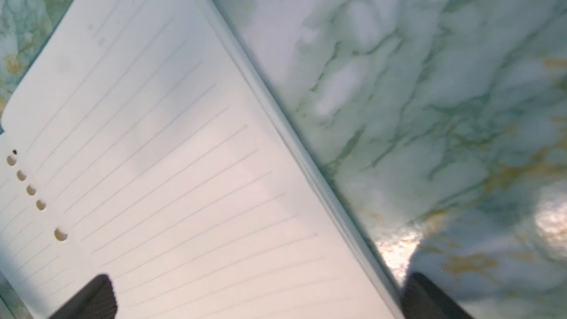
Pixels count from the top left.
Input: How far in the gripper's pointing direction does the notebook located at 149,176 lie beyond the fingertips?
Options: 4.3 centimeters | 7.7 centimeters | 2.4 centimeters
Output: 4.3 centimeters
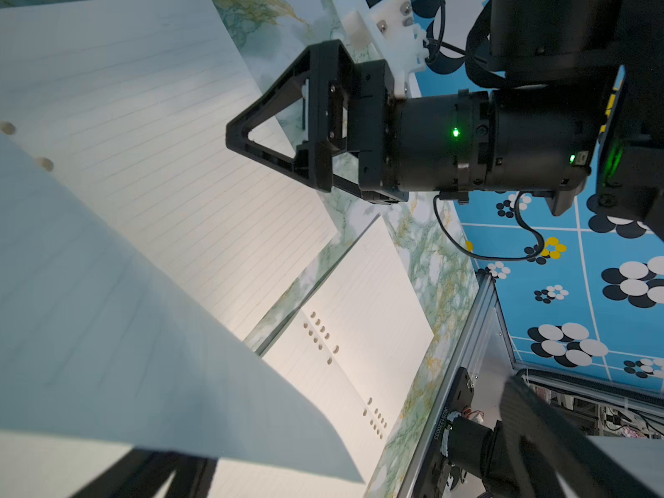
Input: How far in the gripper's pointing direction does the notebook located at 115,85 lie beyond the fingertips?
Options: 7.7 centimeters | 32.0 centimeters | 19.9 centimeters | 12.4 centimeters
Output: 12.4 centimeters
